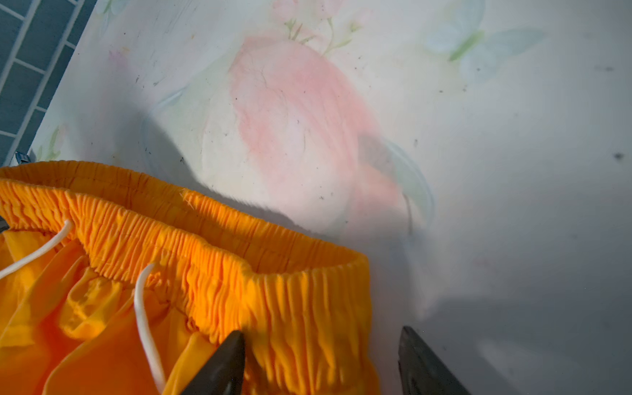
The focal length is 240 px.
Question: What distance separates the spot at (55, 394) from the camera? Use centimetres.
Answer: 11.1 centimetres

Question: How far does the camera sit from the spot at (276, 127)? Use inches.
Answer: 6.3 inches

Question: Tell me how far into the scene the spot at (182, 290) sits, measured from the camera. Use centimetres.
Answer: 12.9 centimetres

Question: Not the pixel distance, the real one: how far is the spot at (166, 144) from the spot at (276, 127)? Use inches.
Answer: 4.8 inches

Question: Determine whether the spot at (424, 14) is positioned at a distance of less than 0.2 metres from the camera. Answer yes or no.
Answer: yes

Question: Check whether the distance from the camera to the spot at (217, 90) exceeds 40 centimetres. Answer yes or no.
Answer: no

